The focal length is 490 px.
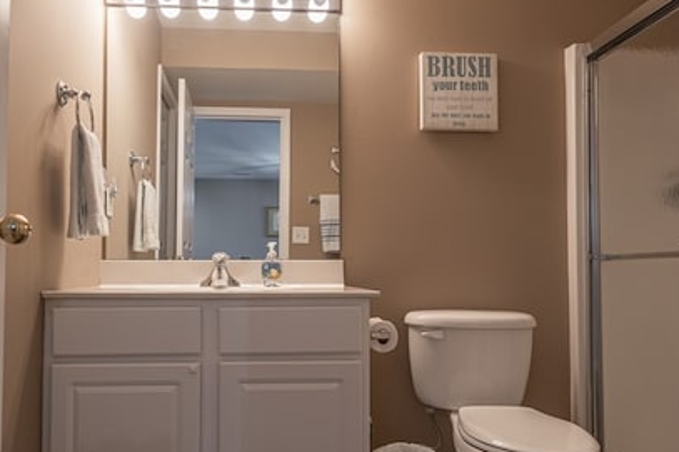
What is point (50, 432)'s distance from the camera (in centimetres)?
125

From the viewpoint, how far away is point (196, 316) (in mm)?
1391

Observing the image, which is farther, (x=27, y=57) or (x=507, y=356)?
(x=507, y=356)

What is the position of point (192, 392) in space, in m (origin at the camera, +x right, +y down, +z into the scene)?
(-0.43, 0.49, 1.35)

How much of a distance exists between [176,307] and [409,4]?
5.29ft

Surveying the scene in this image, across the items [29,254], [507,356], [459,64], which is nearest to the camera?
[29,254]

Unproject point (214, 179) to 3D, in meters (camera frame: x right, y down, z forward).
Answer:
(-0.52, -0.19, 1.95)

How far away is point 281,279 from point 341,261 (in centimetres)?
26

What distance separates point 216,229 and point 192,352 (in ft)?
2.24

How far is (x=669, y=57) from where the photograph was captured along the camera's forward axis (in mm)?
1955

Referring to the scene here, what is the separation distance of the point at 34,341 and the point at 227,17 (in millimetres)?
1472

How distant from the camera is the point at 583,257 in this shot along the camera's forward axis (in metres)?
2.16

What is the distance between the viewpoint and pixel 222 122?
6.54 feet

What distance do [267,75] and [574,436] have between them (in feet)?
5.48

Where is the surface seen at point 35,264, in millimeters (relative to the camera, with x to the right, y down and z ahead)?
(-843, 106, 1246)

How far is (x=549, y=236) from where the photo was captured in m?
2.19

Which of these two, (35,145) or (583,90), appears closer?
(35,145)

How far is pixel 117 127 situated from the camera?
6.23 ft

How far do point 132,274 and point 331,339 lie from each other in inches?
35.7

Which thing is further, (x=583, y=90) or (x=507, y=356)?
(x=583, y=90)

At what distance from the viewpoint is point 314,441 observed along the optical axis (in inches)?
55.1

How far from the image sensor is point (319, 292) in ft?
4.89

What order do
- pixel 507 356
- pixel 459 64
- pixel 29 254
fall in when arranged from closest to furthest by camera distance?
1. pixel 29 254
2. pixel 507 356
3. pixel 459 64
